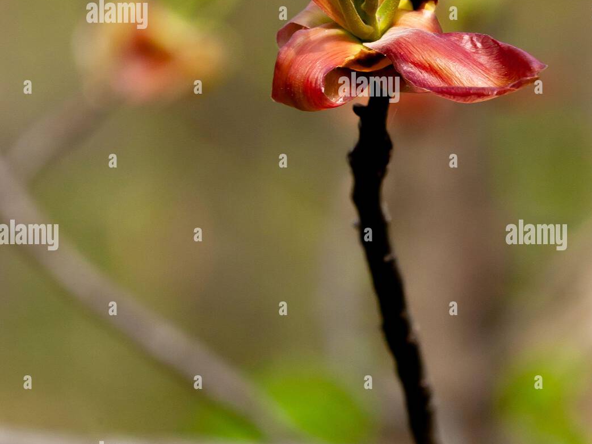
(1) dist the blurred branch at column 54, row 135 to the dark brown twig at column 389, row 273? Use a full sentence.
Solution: The distance of the blurred branch at column 54, row 135 from the dark brown twig at column 389, row 273 is about 20.6 cm.
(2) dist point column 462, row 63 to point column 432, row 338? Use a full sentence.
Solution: The distance of point column 462, row 63 from point column 432, row 338 is about 28.3 cm.
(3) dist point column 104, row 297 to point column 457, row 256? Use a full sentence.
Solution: The distance of point column 104, row 297 from point column 457, row 256 is about 14.1 cm.
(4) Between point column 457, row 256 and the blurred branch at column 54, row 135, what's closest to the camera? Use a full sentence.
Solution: Measured from the camera, the closer of point column 457, row 256 and the blurred branch at column 54, row 135 is the blurred branch at column 54, row 135.
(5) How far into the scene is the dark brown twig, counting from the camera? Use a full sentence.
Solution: Relative to the camera, the dark brown twig sits at a depth of 18.9 cm.
